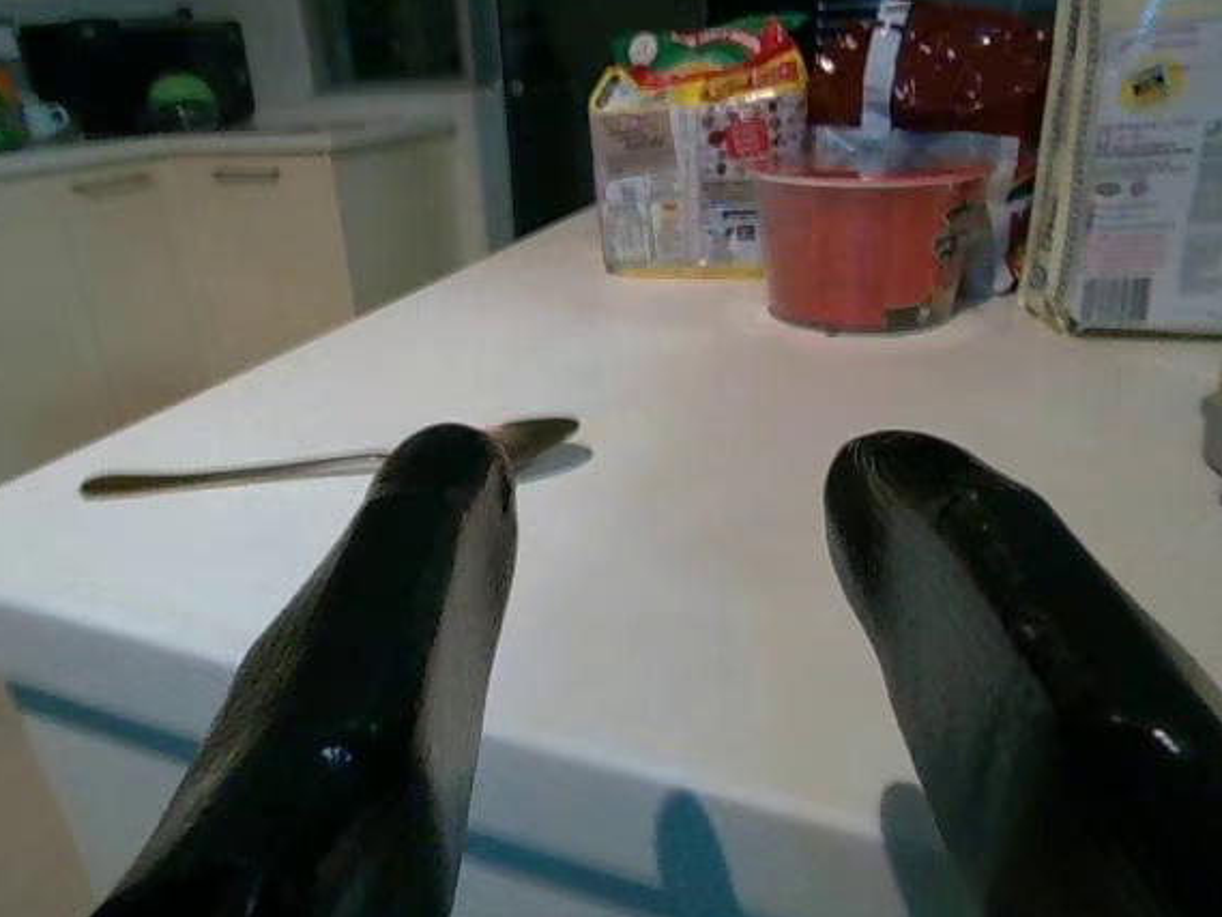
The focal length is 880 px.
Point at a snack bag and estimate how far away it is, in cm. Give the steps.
Location: (694, 106)
Edges: (593, 147), (799, 147)
Apparent span = 799 − 593 = 206 px
Physical span ≈ 13.3 cm
Distance = focal length × physical span / apparent span = 880 × 13.3 / 206 = 56.8 cm
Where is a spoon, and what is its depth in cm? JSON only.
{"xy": [531, 437], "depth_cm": 32.7}
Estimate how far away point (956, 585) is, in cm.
7.4
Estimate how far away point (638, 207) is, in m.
0.579
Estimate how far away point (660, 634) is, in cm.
22.9
